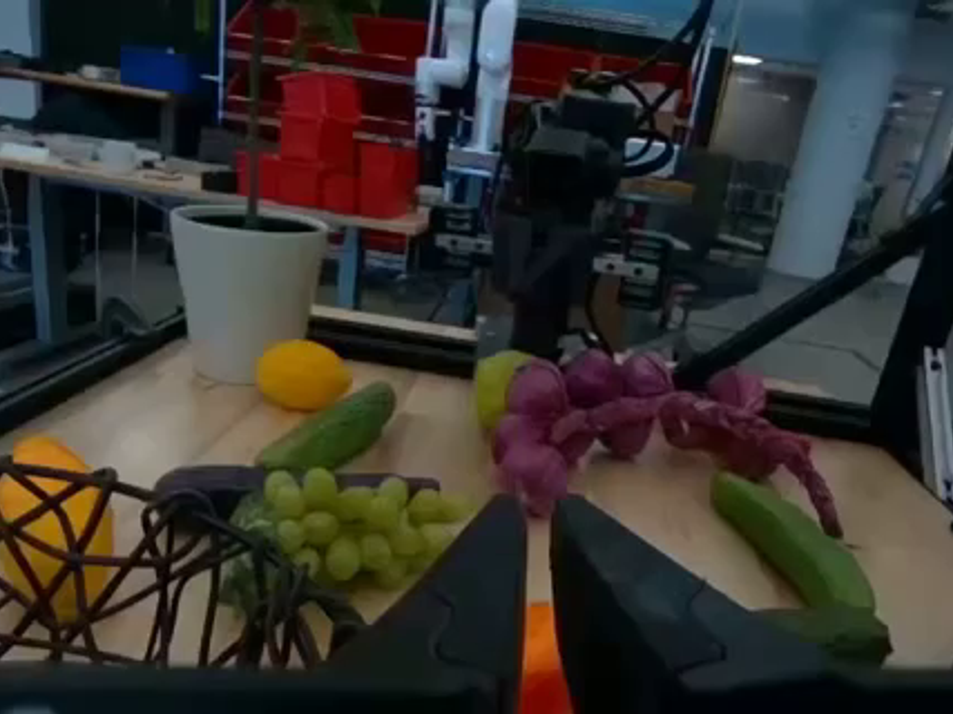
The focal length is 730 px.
Input: Side of the green cucumber at (340, 431) with respect to the end effector: left or right?
Output: The green cucumber at (340, 431)? left.
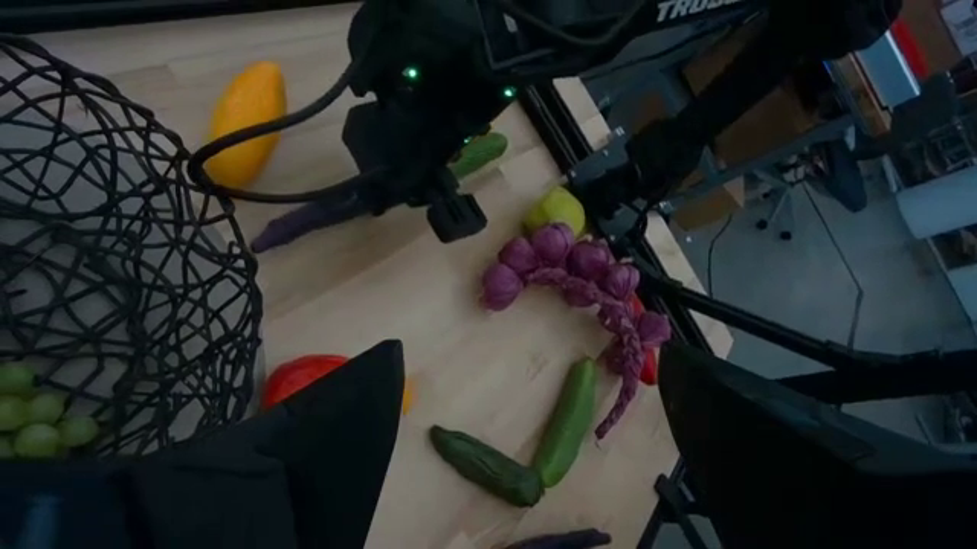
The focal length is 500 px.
Input: Side of the smooth yellow-orange fruit at (252, 99) with respect to the end effector: left or right?
Output: The smooth yellow-orange fruit at (252, 99)? left.
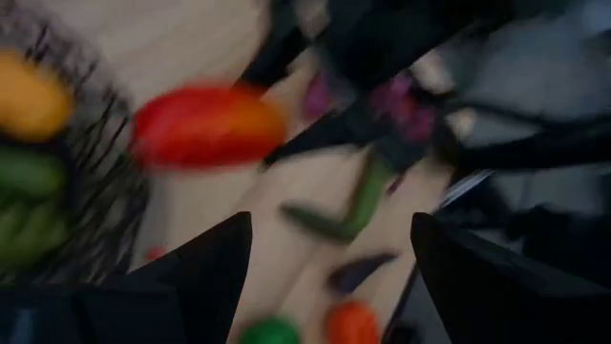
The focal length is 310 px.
Input: Side of the basket at (92, 257) with respect to the end effector: left or right?
Output: The basket at (92, 257)? left.
